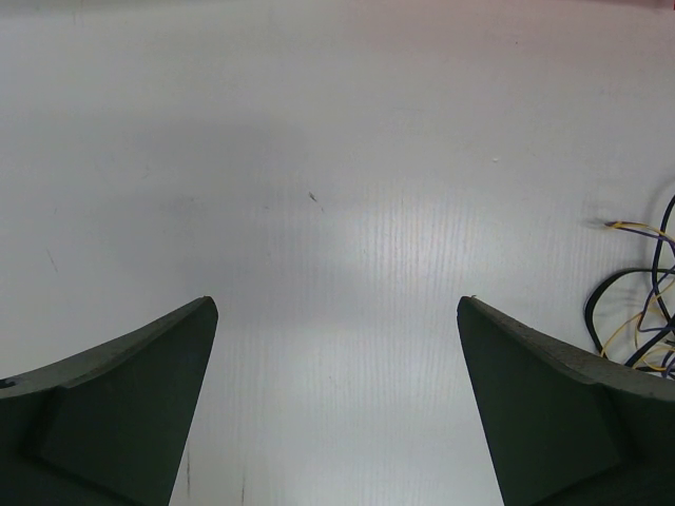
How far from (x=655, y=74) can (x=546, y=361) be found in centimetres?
32.9

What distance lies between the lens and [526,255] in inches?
12.20

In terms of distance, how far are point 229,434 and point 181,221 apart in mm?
163

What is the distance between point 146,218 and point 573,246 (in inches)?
12.42

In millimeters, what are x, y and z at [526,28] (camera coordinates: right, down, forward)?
(144, -167, 288)

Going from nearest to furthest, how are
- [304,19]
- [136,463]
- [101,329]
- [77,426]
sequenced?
1. [77,426]
2. [136,463]
3. [304,19]
4. [101,329]

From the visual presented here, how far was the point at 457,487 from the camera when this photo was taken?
33.1cm

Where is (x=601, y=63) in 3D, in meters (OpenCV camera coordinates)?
(0.202, -0.145, 0.294)

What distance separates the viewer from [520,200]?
0.998ft

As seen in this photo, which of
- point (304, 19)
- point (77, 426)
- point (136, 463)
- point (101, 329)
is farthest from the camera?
point (101, 329)

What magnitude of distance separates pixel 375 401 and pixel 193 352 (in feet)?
0.717

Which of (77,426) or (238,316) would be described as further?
(238,316)

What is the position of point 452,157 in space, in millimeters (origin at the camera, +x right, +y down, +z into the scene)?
(92, -76, 298)

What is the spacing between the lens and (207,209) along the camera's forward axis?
11.56 inches

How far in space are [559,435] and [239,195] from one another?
0.252m

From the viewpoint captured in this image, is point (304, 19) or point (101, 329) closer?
point (304, 19)

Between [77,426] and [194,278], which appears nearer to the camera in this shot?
[77,426]

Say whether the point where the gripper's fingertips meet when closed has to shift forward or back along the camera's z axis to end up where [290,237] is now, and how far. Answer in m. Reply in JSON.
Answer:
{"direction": "forward", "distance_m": 0.150}

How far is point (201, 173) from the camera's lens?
11.44 inches

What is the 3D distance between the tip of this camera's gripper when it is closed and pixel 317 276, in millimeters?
154

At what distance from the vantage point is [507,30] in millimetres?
288

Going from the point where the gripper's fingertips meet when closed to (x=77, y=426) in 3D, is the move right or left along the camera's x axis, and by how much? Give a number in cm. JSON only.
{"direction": "left", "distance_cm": 4.2}

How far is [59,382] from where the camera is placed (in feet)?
0.254

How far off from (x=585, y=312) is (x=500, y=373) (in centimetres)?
25.9

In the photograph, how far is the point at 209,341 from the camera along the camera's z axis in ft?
0.478

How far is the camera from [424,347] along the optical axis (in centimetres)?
31.5

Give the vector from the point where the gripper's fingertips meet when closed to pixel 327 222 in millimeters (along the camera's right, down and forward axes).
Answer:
(2, -46, 150)
